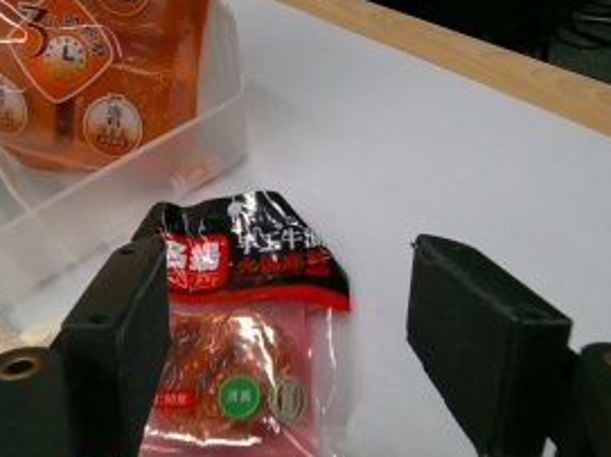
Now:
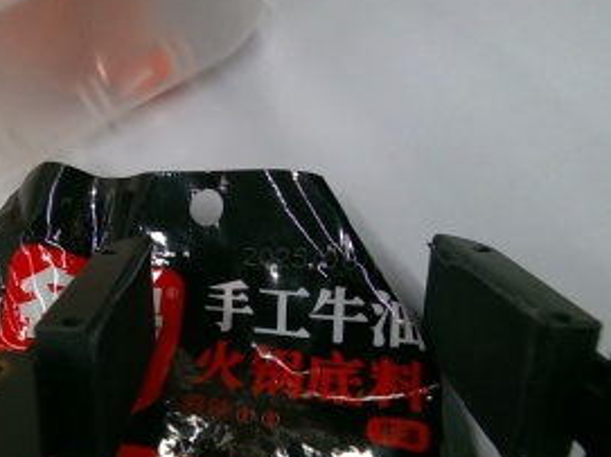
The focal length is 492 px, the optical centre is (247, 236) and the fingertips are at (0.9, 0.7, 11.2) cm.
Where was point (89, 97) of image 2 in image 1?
[176, 182]
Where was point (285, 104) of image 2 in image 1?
[261, 180]
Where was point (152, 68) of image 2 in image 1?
[202, 169]
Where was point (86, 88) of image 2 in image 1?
[175, 178]
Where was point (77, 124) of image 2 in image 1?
[168, 195]
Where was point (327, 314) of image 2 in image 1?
[287, 238]
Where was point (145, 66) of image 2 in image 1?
[199, 169]
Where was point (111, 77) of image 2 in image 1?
[186, 173]
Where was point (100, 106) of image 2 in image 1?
[181, 186]
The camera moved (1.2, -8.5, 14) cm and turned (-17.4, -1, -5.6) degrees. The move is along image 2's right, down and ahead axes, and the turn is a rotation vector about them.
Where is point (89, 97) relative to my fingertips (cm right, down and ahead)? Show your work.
Same point in image 1: (176, 182)
Lens distortion: small
Corrected for the turn = (176, 182) rotated by (17.4, 1, 5.6) degrees = (193, 14)
Disparity in x = 193 - 89 = 104 px
Pixels from centre = 193 - 247 = -54 px
Depth = (focal length · move right - pixels from centre · move ahead) / disparity = (492 · 1.2 - (-54) · 14) / 104 = (590.4 - (-756)) / 104 = 1346.4 / 104 = 12.9 cm
Right of the camera = (x - centre x) · depth / focal length = (89 - 247) · 12.9 / 492 = -4.1 cm
Down from the camera = (y - centre y) · depth / focal length = (97 - 236) · 12.9 / 492 = -3.6 cm
From the fingertips = (right, down, depth) - fingertips = (-4.1, -3.6, 12.9) - (0.9, 0.7, 11.2) = (-5.0, -4.3, 1.7) cm
Would closing now pinch that exact spot? no
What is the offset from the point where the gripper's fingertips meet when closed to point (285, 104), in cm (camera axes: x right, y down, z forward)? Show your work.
Same point in image 1: (261, 180)
Lens distortion: small
Corrected for the turn = (261, 180) rotated by (17.4, 1, 5.6) degrees = (285, 20)
Disparity in y = 20 - 104 = -84 px
Pixels from centre = 20 - 236 = -216 px
Depth = (focal length · move down - pixels from centre · move ahead) / disparity = (492 · (-8.5) - (-216) · 14) / (-84) = (-4182 - (-3024)) / (-84) = -1158 / (-84) = 13.8 cm
Right of the camera = (x - centre x) · depth / focal length = (285 - 247) · 13.8 / 492 = 1.1 cm
Down from the camera = (y - centre y) · depth / focal length = (104 - 236) · 13.8 / 492 = -3.7 cm
From the fingertips = (right, down, depth) - fingertips = (1.1, -3.7, 13.8) - (0.9, 0.7, 11.2) = (0.2, -4.4, 2.6) cm
Would closing now pinch that exact spot? no
